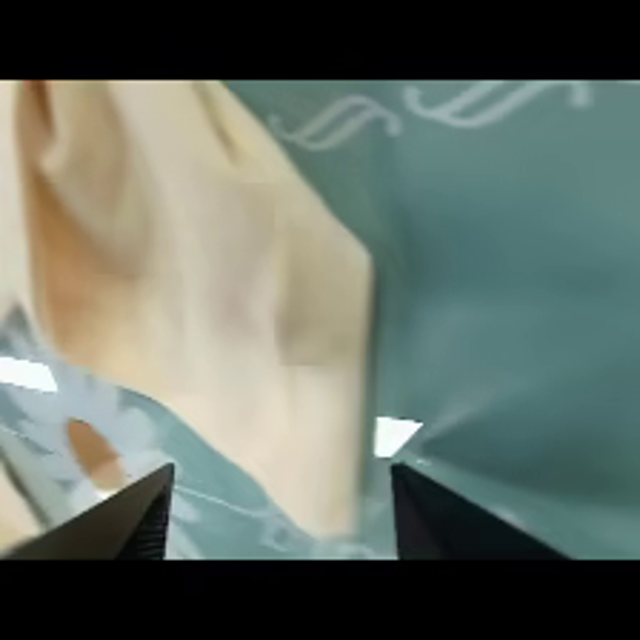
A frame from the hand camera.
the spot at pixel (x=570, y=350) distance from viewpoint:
0.112 m
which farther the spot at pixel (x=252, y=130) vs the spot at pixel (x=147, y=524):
the spot at pixel (x=147, y=524)
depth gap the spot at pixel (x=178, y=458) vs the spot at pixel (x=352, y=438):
0.078 m
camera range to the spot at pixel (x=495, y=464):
0.133 m
